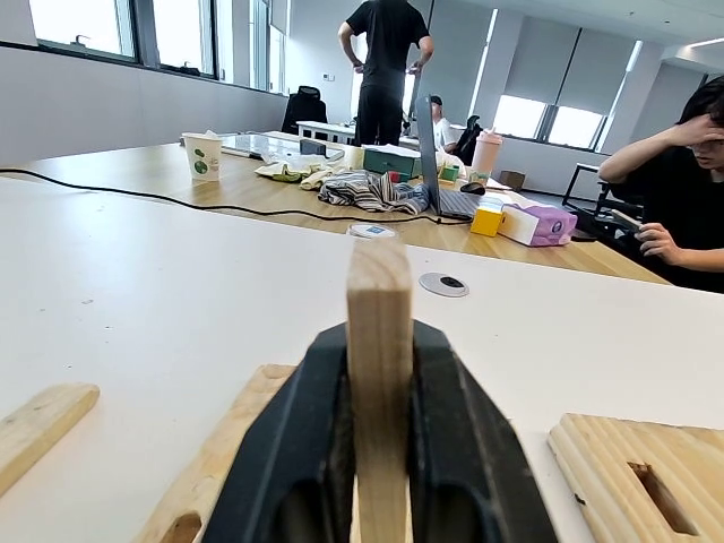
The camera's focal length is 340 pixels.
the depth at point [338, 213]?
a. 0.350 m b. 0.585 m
b
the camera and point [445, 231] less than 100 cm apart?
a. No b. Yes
b
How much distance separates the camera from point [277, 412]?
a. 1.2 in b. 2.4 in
b
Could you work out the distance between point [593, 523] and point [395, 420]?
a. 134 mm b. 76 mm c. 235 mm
a
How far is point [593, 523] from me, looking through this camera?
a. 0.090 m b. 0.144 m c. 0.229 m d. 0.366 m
b
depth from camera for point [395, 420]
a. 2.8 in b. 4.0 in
a
